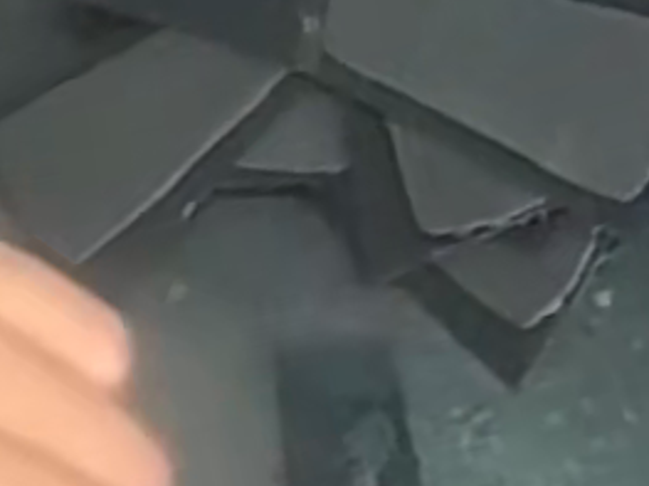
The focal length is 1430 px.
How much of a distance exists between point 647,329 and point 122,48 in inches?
3.93

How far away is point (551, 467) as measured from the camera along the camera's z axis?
0.238 m

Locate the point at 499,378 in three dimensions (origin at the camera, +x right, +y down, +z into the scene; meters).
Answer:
(0.028, 0.022, 0.240)

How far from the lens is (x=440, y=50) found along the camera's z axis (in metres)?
0.230

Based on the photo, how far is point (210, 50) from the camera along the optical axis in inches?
9.22

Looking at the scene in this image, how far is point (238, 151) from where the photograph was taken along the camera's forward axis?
234mm

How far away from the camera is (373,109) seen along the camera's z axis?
234 millimetres

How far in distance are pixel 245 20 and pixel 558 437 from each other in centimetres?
8.5

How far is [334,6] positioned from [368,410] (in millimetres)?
66

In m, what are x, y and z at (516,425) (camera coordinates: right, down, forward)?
(0.031, 0.030, 0.239)

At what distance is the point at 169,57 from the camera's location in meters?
0.236

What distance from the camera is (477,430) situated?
238 millimetres

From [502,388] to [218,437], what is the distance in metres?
0.047

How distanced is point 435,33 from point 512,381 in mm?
58

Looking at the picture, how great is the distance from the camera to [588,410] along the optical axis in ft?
0.792

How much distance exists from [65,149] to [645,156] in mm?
93

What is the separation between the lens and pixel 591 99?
0.746 feet

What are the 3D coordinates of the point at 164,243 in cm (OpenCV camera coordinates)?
(-2.7, 0.0, 24.1)
